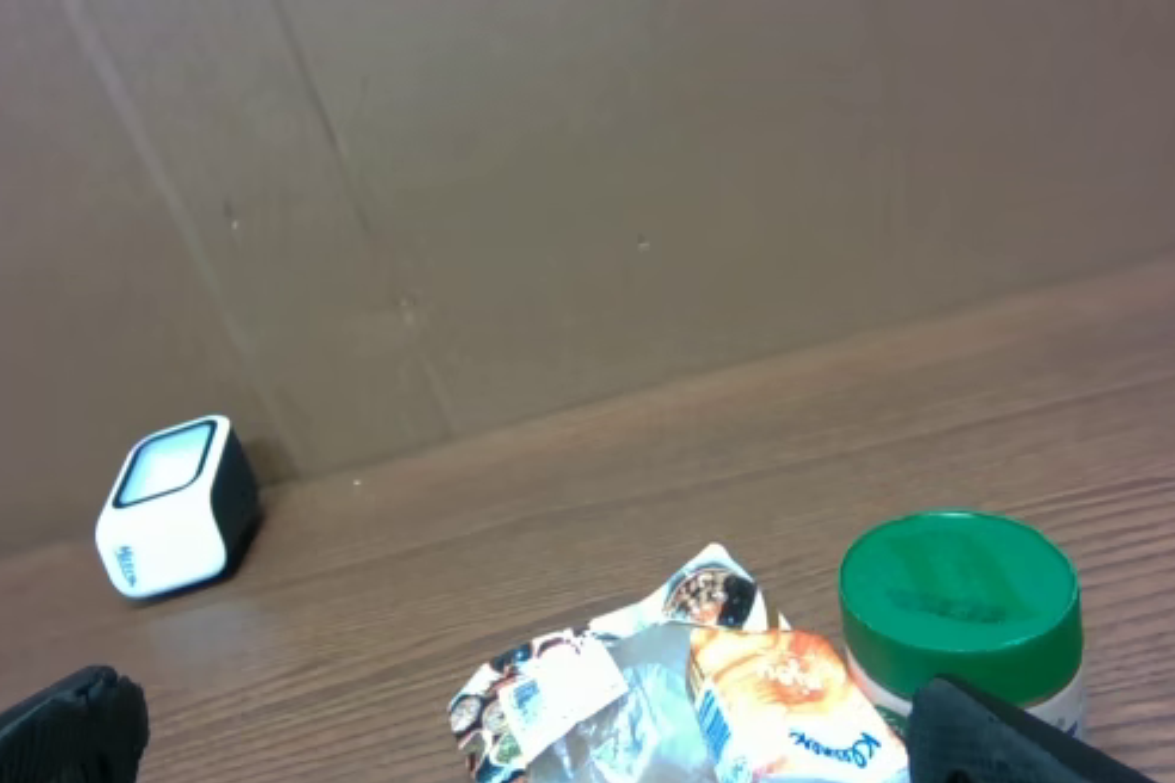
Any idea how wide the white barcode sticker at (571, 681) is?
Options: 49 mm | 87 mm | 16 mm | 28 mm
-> 49 mm
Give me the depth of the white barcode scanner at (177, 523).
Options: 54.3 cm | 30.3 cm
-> 54.3 cm
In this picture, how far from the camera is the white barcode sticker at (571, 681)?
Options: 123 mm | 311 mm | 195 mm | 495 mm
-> 311 mm
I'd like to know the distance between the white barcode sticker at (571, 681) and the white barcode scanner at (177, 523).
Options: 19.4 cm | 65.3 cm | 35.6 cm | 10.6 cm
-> 35.6 cm
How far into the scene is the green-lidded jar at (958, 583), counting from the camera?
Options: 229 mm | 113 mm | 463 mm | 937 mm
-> 229 mm
